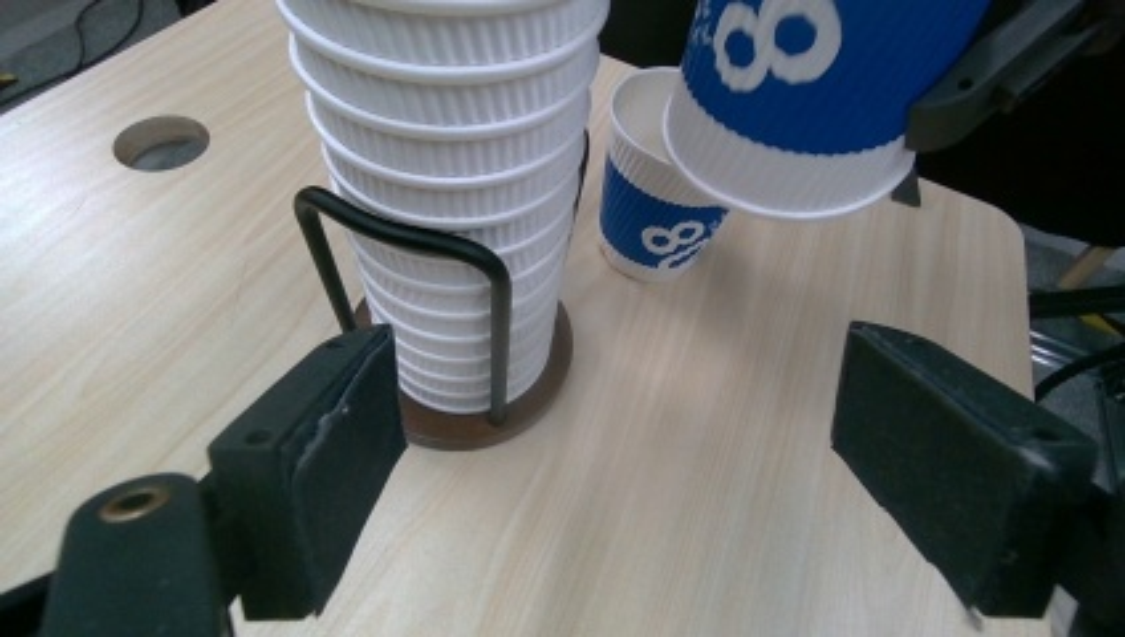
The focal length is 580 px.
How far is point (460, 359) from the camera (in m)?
0.22
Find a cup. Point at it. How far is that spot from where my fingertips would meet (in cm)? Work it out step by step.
Where the fingertips would meet: at (612, 356), depth ≈ 11.4 cm
Cup: at (661, 218), depth ≈ 28.0 cm
Ahead = object depth - fingertip depth = 28.0 - 11.4 = 16.6 cm
Right of the fingertips ≈ 3.8 cm
Down from the fingertips ≈ -5.6 cm
Straight-line distance = √(ahead² + right² + down²) = √(16.6² + 3.8² + (-5.6)²) = 17.9 cm
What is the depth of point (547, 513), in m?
0.25
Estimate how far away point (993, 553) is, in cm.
6.0
